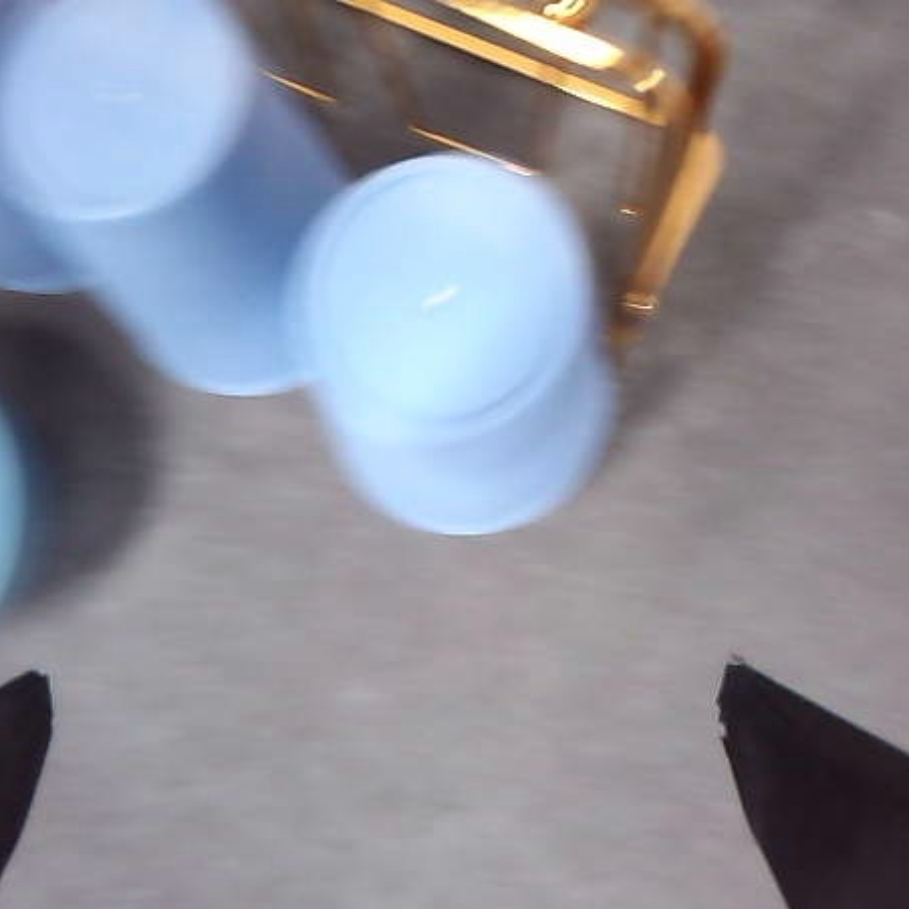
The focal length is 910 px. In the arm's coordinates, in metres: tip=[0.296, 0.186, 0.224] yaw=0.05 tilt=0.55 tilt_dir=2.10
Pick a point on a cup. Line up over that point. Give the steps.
Cup: at (442, 301)
Going straight down, the gripper lands at: (537, 633)
Error right in the picture ≈ -0.002 m
Error up in the picture ≈ 0.070 m
Picture right, in the arm's axes = (cos(yaw), sin(yaw)) = (cos(0.05), sin(0.05)) = (0.999, 0.050)
Picture up, in the arm's axes = (-sin(yaw), cos(yaw)) = (-0.050, 0.999)
Move = error right × picture right + error up × picture up = -0.002 × (0.999, 0.050) + 0.070 × (-0.050, 0.999) = (-0.005, 0.070) m
Target = tip + move = (0.296, 0.186) + (-0.005, 0.070) = (0.291, 0.256) m
Length of the move = √((-0.005)² + 0.070²) = 0.070 m
Lined up to begin with (within 0.02 m)? 0.070 ≥ 0.02, so no
